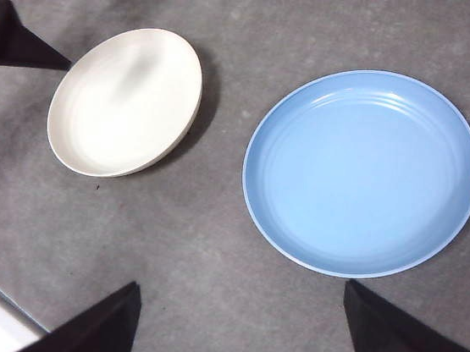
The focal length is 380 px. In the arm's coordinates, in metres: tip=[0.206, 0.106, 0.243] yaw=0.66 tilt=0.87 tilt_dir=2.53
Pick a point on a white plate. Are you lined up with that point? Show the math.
White plate: at (125, 105)
Going straight down, the gripper lands at: (327, 351)
Gap right in the image: about -0.217 m
Gap up in the image: about 0.282 m
Image right, in the arm's axes = (cos(yaw), sin(yaw)) = (cos(0.66), sin(0.66)) = (0.790, 0.613)
Image up, in the arm's axes = (-sin(yaw), cos(yaw)) = (-0.613, 0.790)
Move = gap right * image right + gap up * image up = -0.217 * (0.790, 0.613) + 0.282 * (-0.613, 0.790) = (-0.344, 0.090) m
Target = tip + move = (0.206, 0.106) + (-0.344, 0.090) = (-0.138, 0.196) m
Distance to move = sqrt((-0.344)^2 + 0.090^2) = 0.356 m
Lined up (within 0.02 m)? 0.356 >= 0.02, so no
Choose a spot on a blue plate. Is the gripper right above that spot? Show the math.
Blue plate: at (362, 164)
Going straight down, the gripper lands at: (327, 351)
Gap right in the image: about 0.047 m
Gap up in the image: about 0.161 m
Image right, in the arm's axes = (cos(yaw), sin(yaw)) = (cos(0.66), sin(0.66)) = (0.790, 0.613)
Image up, in the arm's axes = (-sin(yaw), cos(yaw)) = (-0.613, 0.790)
Move = gap right * image right + gap up * image up = 0.047 * (0.790, 0.613) + 0.161 * (-0.613, 0.790) = (-0.062, 0.156) m
Target = tip + move = (0.206, 0.106) + (-0.062, 0.156) = (0.144, 0.262) m
Distance to move = sqrt((-0.062)^2 + 0.156^2) = 0.168 m
Lined up (within 0.02 m)? 0.168 >= 0.02, so no
